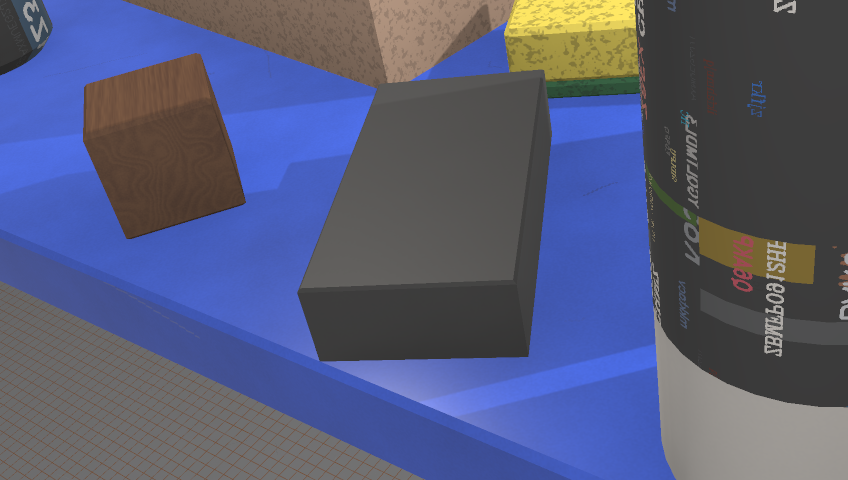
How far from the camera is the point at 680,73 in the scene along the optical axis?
0.146 m

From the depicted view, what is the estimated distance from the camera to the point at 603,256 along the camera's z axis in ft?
0.891

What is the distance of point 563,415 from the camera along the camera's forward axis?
0.228 meters

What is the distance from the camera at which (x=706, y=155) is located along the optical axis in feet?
0.490

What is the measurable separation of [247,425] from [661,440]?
1.336m

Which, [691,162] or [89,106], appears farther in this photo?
[89,106]

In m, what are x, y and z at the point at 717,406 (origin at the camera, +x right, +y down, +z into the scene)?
(0.053, 0.030, 0.179)

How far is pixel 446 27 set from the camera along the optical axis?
38.0cm

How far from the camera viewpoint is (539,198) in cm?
28.3

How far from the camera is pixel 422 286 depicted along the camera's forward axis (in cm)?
23.6

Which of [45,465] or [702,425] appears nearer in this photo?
[702,425]

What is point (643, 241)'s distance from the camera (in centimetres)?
27.4

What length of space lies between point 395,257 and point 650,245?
0.261 feet

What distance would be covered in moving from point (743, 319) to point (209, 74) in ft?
0.982

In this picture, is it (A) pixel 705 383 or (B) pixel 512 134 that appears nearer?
(A) pixel 705 383

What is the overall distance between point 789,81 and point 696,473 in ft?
0.305

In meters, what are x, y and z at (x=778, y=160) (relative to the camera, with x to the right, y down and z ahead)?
(0.050, -0.011, 0.141)
